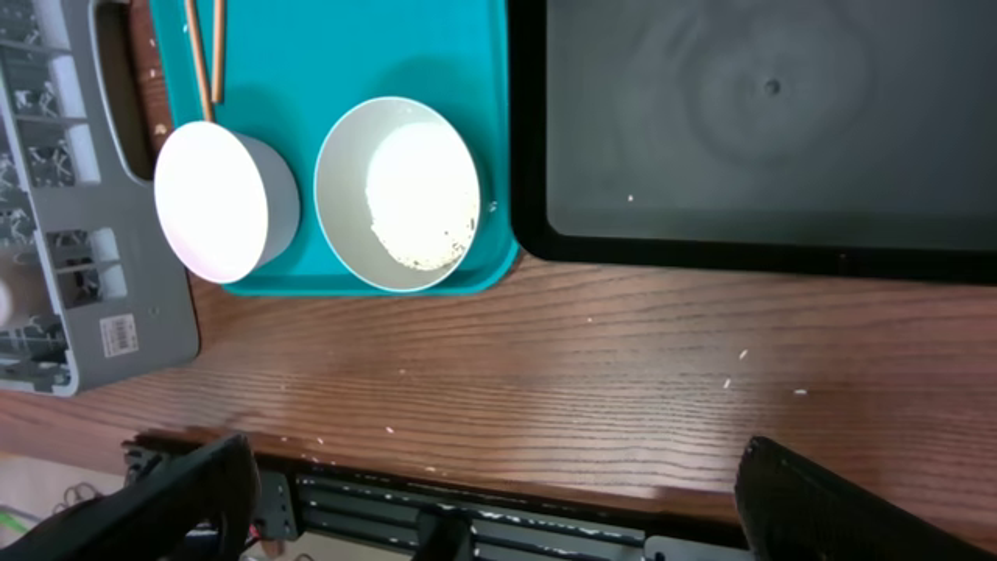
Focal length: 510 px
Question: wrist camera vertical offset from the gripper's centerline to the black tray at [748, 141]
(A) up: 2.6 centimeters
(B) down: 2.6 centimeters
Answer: A

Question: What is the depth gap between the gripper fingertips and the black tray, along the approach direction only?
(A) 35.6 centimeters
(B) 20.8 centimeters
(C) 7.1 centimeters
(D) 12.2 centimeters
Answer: B

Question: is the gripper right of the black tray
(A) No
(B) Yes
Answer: A

